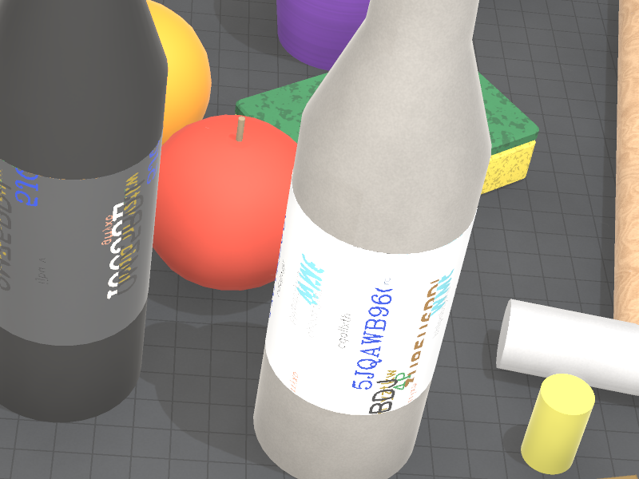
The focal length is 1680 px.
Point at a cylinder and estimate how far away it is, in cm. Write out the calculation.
Pixel: (557, 423)
Opposite edges: (542, 471), (573, 376)
Apparent span = √((573 − 542)² + (471 − 376)²) = 100 px
True span ≈ 3.8 cm
Depth = focal length × true span / apparent span = 1680 × 3.8 / 100 = 63.8 cm
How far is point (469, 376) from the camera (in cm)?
64.0
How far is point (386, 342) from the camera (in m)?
0.54
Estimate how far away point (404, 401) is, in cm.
56.8
